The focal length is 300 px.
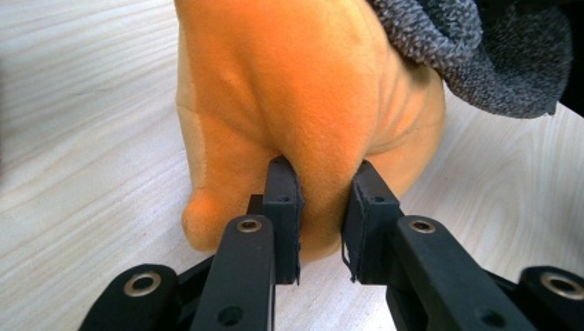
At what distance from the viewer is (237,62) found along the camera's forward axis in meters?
0.084

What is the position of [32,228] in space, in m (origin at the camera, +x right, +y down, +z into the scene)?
(-0.115, 0.028, 0.131)

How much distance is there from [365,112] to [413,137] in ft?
0.161

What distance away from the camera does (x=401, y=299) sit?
0.069 m

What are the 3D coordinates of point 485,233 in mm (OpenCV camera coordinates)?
(123, 43, 189)

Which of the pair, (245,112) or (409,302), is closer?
(409,302)

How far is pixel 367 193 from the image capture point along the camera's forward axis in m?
0.079

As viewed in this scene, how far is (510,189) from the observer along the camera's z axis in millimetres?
219

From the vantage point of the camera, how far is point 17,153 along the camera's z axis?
0.148 m

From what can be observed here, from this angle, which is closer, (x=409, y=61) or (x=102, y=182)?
(x=409, y=61)

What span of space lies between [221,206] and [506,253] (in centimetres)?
18.2

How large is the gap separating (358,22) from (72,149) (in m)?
0.154

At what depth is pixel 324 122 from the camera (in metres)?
0.082

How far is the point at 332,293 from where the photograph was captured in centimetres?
14.6

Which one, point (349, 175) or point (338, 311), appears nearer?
point (349, 175)

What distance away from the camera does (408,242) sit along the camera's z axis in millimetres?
65

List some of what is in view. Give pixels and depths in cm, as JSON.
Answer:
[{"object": "grey cloth", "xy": [481, 55], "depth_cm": 13.8}, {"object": "orange cloth", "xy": [310, 88], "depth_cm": 8.5}]

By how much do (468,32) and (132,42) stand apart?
0.211 meters
